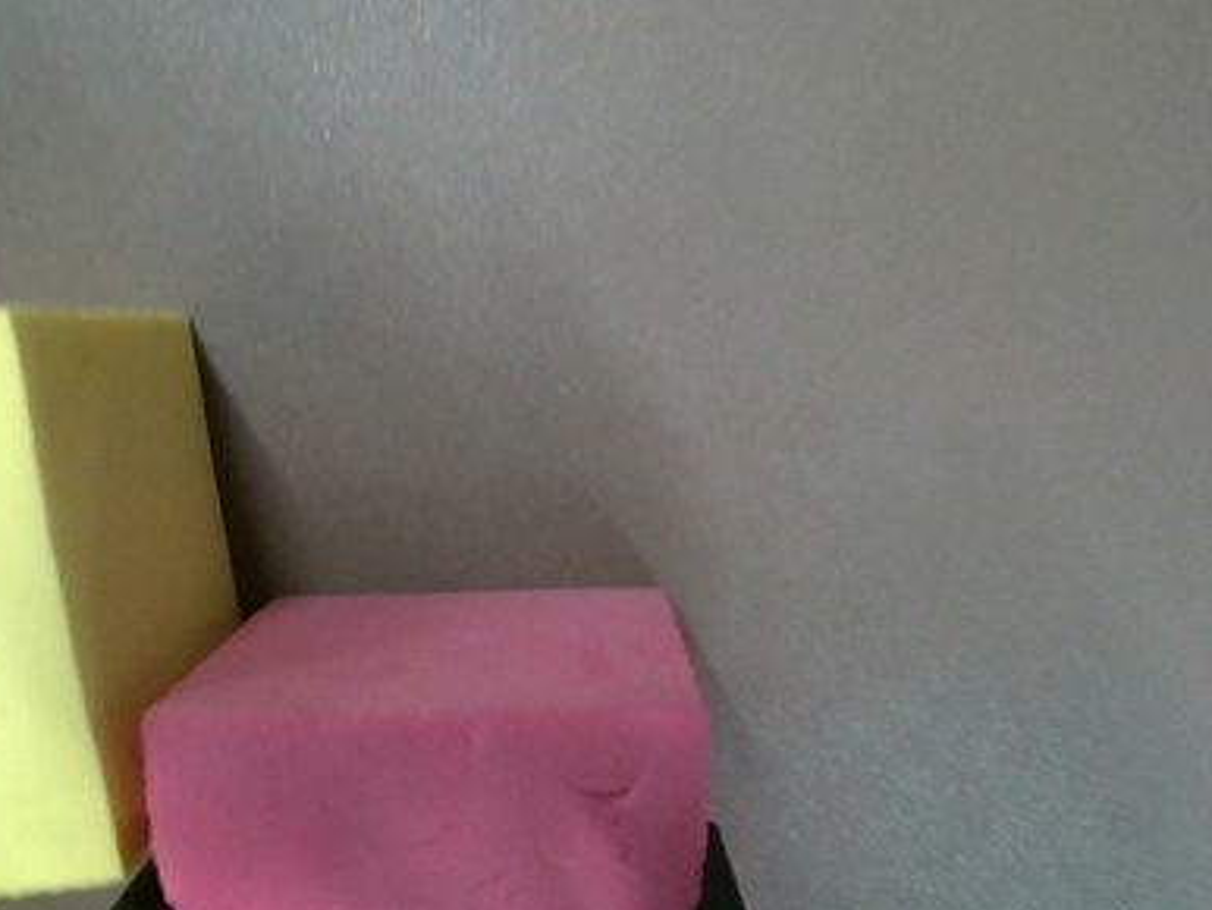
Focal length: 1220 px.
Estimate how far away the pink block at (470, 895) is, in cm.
12.8
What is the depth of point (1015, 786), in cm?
18.4
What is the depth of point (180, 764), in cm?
12.7
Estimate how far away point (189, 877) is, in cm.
12.7
